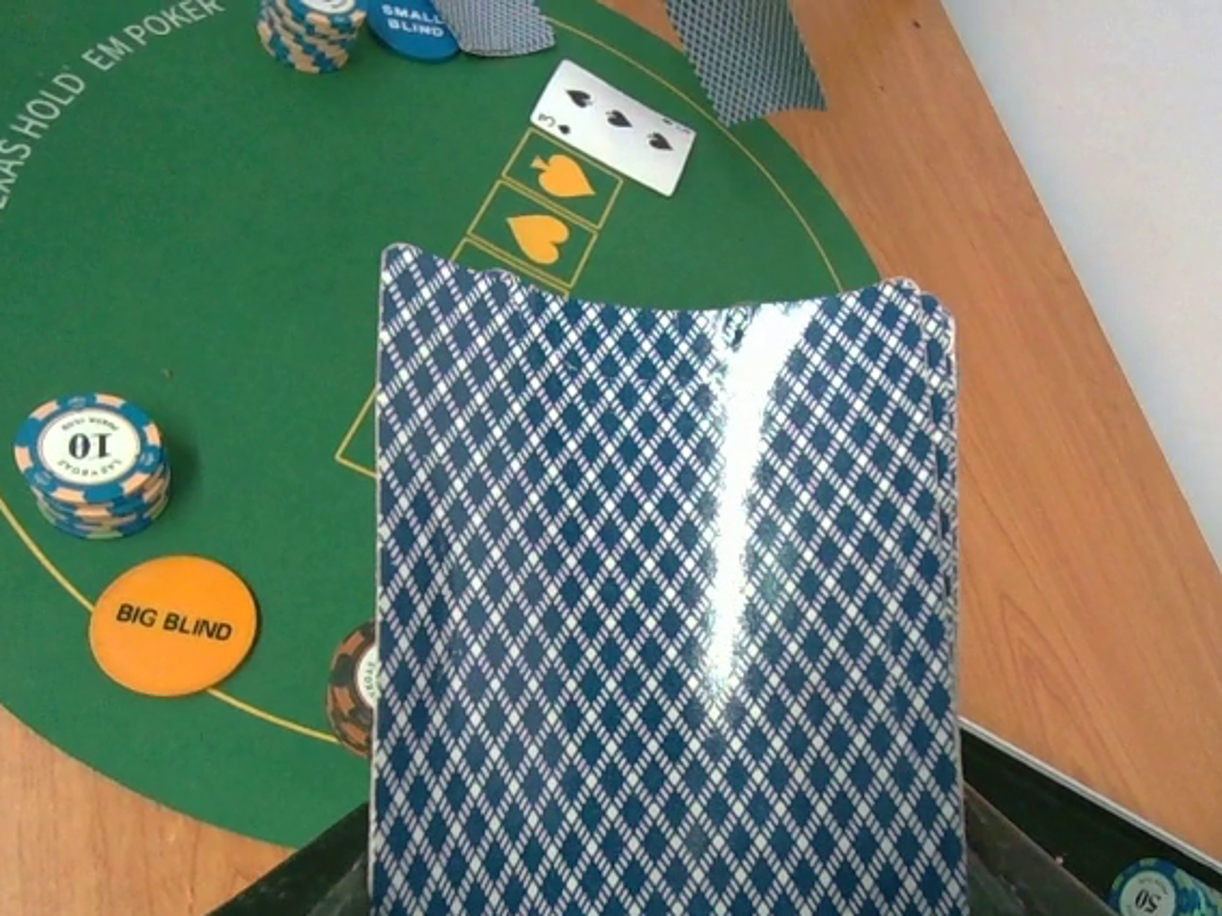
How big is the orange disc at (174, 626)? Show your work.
Real size ~ 4.8 cm
Edge pixels: (174, 557), (174, 695)
Size in the image = 695 - 557 = 138 px
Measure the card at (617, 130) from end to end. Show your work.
Real size ~ 8.4 cm
Edge pixels: (546, 90), (681, 166)
Size in the image = sqrt((681 - 546)**2 + (166 - 90)**2) = 155 px
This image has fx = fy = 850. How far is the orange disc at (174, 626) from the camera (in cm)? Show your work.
Distance from the camera = focal length * real size / size in the image = 850 * 4.8 / 138 = 29.6 cm
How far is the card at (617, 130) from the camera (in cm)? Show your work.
Distance from the camera = focal length * real size / size in the image = 850 * 8.4 / 155 = 46.1 cm
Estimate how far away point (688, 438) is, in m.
0.086
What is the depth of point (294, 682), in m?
0.294
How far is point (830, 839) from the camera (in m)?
0.075
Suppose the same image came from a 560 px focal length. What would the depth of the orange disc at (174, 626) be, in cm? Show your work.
Distance from the camera = focal length * real size / size in the image = 560 * 4.8 / 138 = 19.5 cm
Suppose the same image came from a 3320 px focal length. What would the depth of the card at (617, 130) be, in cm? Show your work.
Distance from the camera = focal length * real size / size in the image = 3320 * 8.4 / 155 = 179.9 cm
